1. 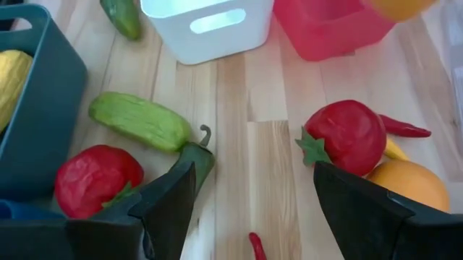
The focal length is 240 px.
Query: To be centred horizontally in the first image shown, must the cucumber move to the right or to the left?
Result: right
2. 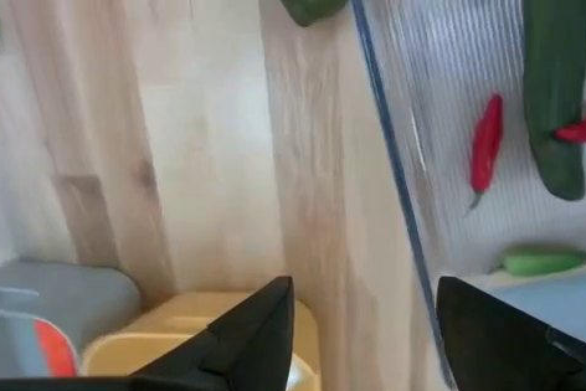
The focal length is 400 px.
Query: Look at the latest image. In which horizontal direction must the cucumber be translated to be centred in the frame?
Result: left
